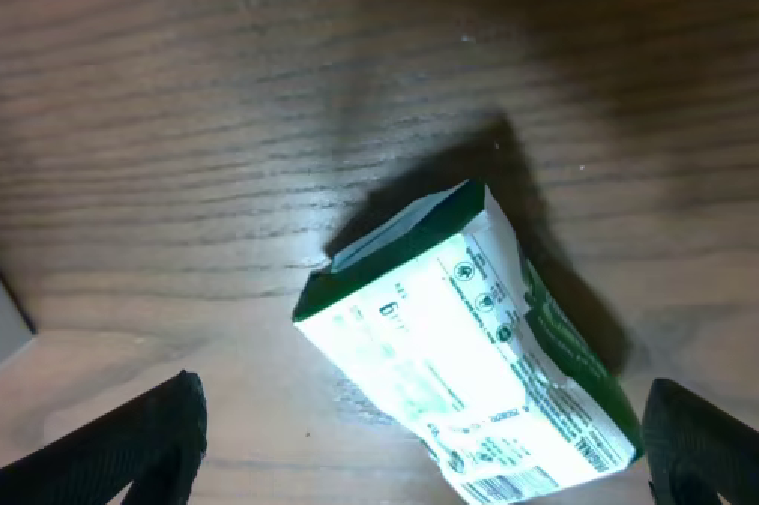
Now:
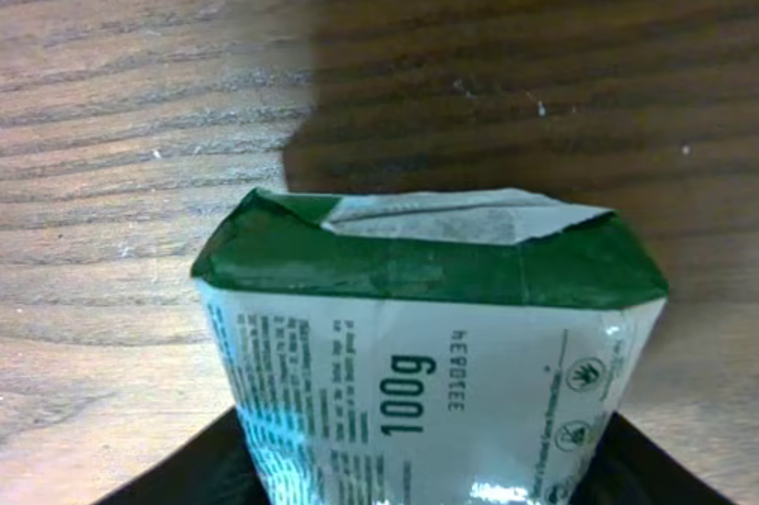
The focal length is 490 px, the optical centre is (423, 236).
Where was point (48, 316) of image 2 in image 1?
[184, 280]
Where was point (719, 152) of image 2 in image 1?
[600, 169]
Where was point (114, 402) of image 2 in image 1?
[218, 341]
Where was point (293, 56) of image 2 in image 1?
[352, 118]
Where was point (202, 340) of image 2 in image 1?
[284, 294]
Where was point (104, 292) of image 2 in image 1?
[223, 262]
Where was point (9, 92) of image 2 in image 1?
[181, 139]
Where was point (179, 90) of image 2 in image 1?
[284, 137]
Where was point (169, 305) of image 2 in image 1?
[264, 270]
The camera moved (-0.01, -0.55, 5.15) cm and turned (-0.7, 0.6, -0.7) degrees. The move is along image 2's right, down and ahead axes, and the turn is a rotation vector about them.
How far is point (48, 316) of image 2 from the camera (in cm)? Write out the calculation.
Same point in image 1: (184, 280)
Lens distortion: small
Corrected for the turn = (184, 280) rotated by (0.7, -0.6, 0.7) degrees = (177, 271)
Shift in x = 177 - 48 = 129 px
Pixels from centre = 177 - 423 = -246 px
Depth = (focal length * move right - pixels from centre * move ahead) / shift = (490 * (-0.01) - (-246) * 5.15) / 129 = (-4.9 - (-1266.9)) / 129 = 1262 / 129 = 9.8 cm
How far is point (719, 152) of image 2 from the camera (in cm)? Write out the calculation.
Same point in image 1: (600, 169)
Lens distortion: small
Corrected for the turn = (600, 169) rotated by (0.7, -0.6, 0.7) degrees = (595, 165)
Shift in x = 595 - 719 = -124 px
Pixels from centre = 595 - 423 = 172 px
Depth = (focal length * move right - pixels from centre * move ahead) / shift = (490 * (-0.01) - 172 * 5.15) / (-124) = (-4.9 - 885.8) / (-124) = -890.7 / (-124) = 7.2 cm
